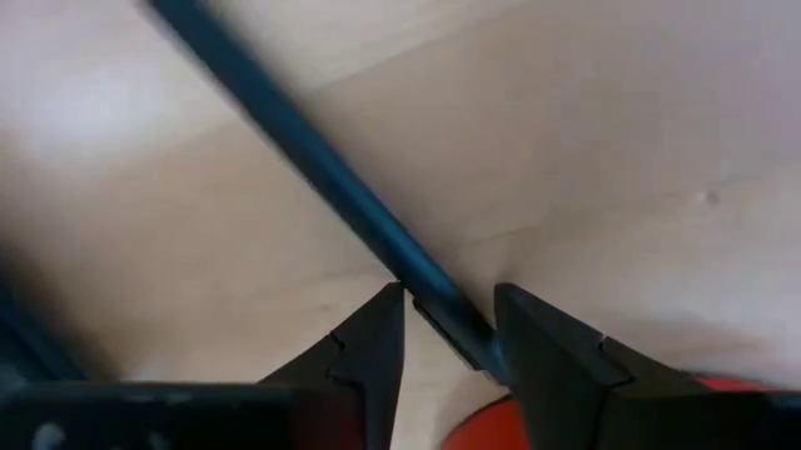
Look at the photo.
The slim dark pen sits 4.9 centimeters from the gripper's fingertips.
